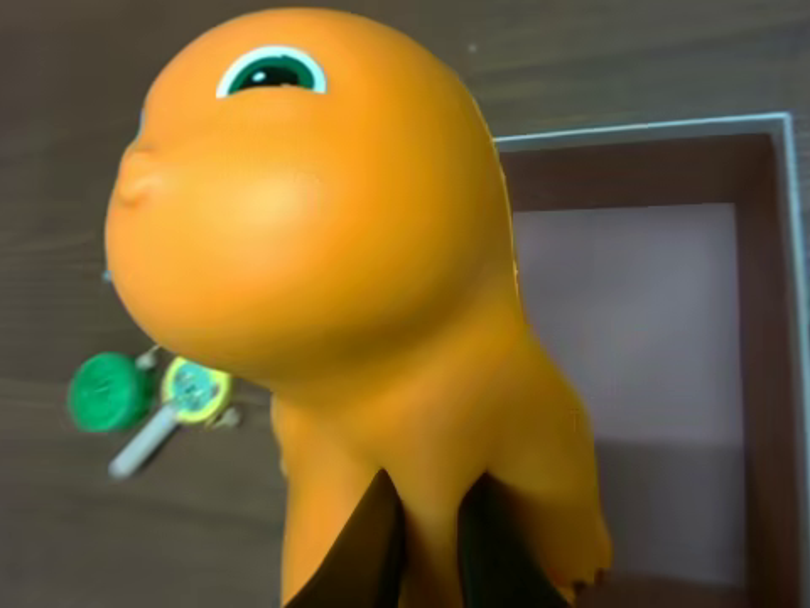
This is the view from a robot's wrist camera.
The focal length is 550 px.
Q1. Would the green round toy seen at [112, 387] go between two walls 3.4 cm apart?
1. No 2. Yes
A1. 1

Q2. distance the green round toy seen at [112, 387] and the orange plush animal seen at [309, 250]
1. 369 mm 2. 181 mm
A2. 1

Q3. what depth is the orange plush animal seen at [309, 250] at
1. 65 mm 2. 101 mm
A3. 1

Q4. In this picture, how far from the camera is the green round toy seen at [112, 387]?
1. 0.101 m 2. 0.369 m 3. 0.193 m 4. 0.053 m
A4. 2

